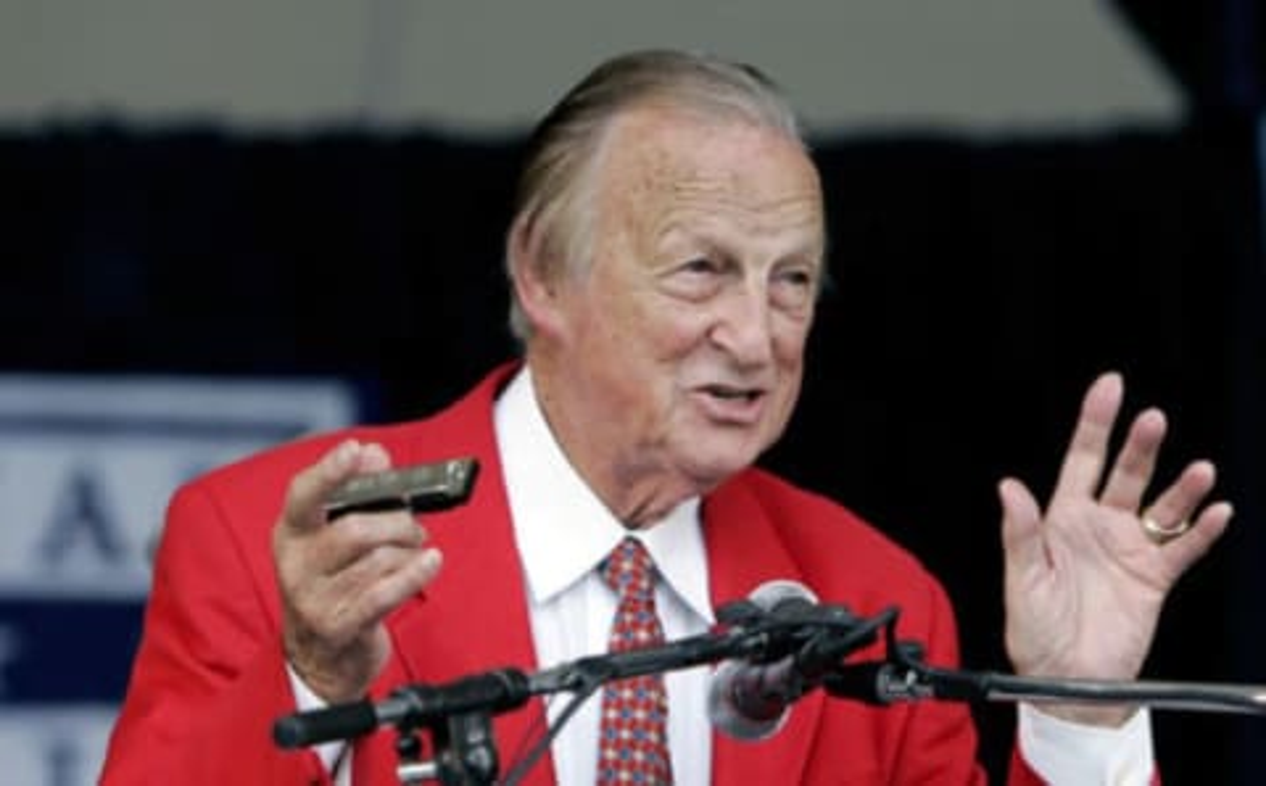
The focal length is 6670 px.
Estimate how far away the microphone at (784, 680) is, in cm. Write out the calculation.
Edges: (712, 722), (837, 606)
Actual size across the view ~ 14.7 cm
Size in pixels = sqrt((837 - 712)**2 + (722 - 606)**2) = 171 px
Depth = focal length * actual size / size in pixels = 6670 * 14.7 / 171 = 573.4 cm
